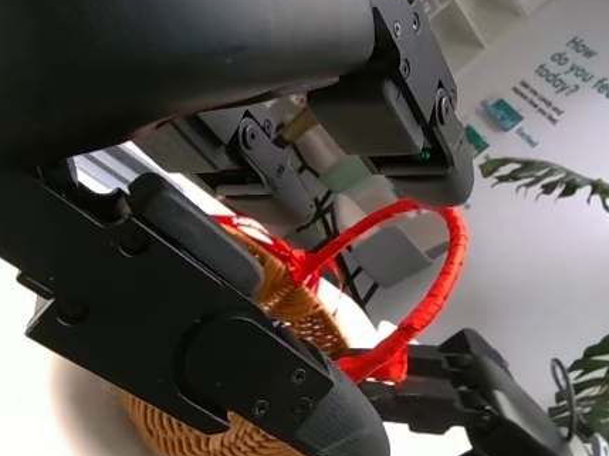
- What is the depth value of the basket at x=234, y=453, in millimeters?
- 292 mm, roughly.
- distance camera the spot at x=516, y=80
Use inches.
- It's roughly 137.0 in from the lens.
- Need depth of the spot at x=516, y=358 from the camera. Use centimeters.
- 262.2 cm or so.
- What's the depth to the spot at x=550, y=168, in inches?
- The camera is 77.6 in from the spot at x=550, y=168.
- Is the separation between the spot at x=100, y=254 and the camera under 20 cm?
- Yes
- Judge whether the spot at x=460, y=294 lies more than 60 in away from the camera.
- Yes
